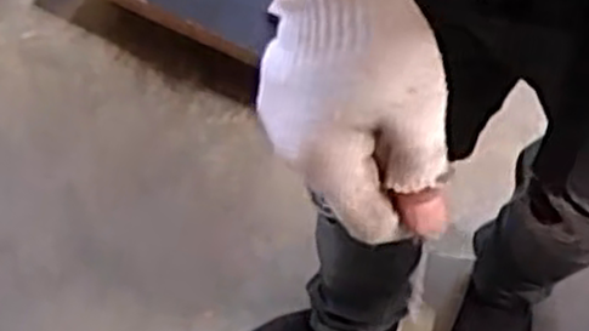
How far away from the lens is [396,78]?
391 mm

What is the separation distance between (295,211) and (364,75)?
0.85 m

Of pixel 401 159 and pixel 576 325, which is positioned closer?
pixel 401 159

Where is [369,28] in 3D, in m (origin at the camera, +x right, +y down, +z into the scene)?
(0.032, -0.058, 0.395)

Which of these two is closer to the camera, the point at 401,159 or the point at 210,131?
the point at 401,159

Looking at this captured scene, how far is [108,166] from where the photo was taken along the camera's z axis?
4.202 ft

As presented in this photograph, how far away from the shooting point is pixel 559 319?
1.11 m

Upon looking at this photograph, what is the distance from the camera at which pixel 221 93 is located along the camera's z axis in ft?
4.39

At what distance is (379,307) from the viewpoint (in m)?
0.98

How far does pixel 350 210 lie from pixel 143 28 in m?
1.02

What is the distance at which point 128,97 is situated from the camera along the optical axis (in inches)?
52.40

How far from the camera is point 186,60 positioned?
4.442 ft

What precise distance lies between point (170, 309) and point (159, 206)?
0.16 meters

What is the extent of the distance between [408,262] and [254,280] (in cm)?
27.2

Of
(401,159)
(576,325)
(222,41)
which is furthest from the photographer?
(222,41)

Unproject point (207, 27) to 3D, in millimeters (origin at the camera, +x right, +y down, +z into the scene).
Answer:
(-120, -188, 1252)

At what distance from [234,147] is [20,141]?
1.007 ft

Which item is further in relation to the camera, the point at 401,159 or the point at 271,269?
the point at 271,269

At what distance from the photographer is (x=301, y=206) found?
4.074ft

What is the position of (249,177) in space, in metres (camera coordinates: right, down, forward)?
(-0.063, 0.017, 1.266)

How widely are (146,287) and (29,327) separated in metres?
0.16

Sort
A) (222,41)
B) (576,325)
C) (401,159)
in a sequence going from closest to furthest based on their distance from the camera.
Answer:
(401,159), (576,325), (222,41)

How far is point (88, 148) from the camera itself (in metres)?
1.29
